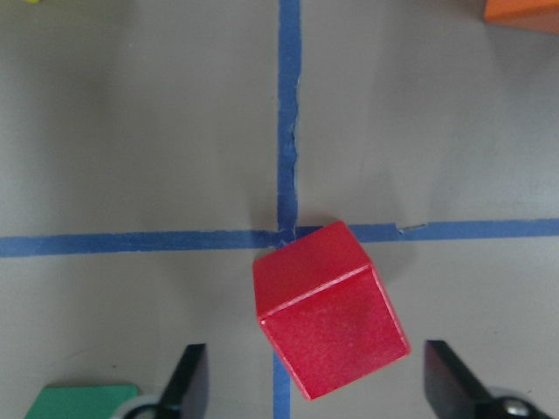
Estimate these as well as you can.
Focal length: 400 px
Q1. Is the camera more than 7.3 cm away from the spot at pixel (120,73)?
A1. yes

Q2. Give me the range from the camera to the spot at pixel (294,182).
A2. roughly 18.9 cm

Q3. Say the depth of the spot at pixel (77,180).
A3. roughly 17.9 cm

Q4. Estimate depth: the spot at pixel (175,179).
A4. roughly 18.3 cm

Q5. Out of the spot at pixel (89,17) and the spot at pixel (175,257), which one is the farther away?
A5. the spot at pixel (175,257)

